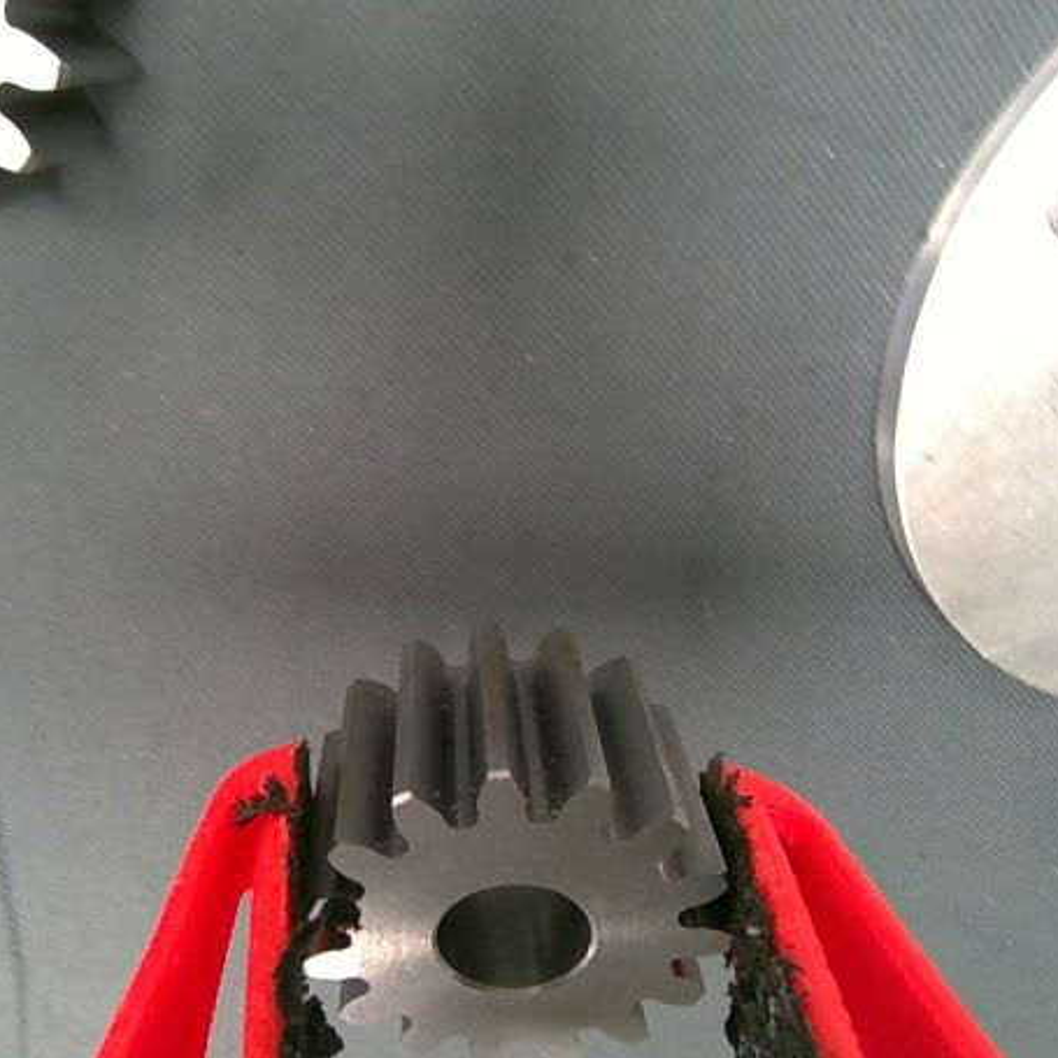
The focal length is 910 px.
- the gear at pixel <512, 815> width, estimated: 0.037 metres
